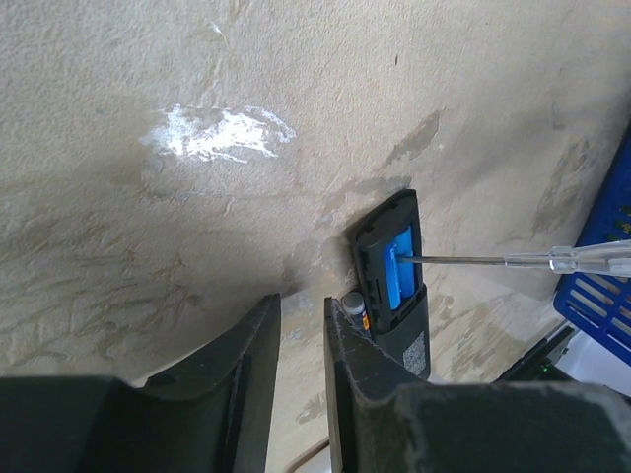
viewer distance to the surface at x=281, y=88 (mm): 111
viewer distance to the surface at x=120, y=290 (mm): 110
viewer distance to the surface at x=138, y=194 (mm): 100
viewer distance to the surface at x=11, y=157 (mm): 81
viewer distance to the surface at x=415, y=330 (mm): 204
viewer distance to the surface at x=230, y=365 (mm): 81
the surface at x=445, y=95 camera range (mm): 155
